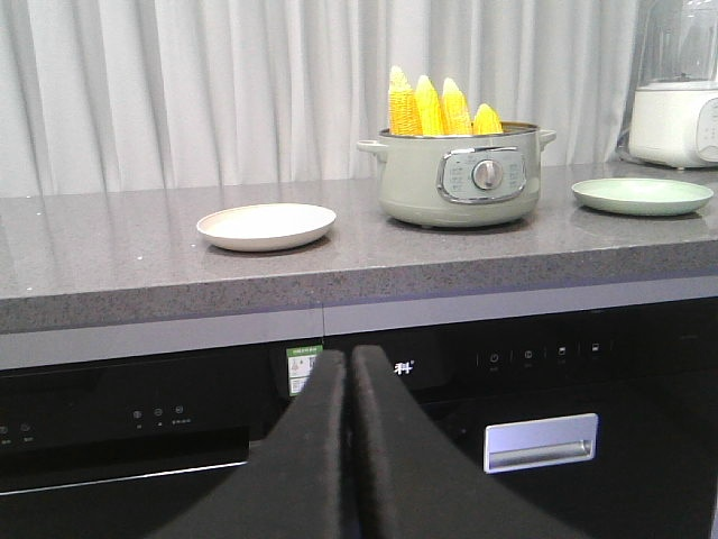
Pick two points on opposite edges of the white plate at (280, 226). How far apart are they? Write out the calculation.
Actual size ~ 18.3 cm
Opposite edges: (200, 233), (333, 222)
Apparent size = sqrt((333 - 200)**2 + (233 - 222)**2) = 133 px
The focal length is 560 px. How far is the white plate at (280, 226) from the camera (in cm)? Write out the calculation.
Depth = focal length * actual size / apparent size = 560 * 18.3 / 133 = 77.1 cm
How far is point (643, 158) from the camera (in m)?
1.250
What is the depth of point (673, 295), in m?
0.735
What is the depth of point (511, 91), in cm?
126.3
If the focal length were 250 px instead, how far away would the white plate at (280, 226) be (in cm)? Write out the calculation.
Depth = focal length * actual size / apparent size = 250 * 18.3 / 133 = 34.4 cm
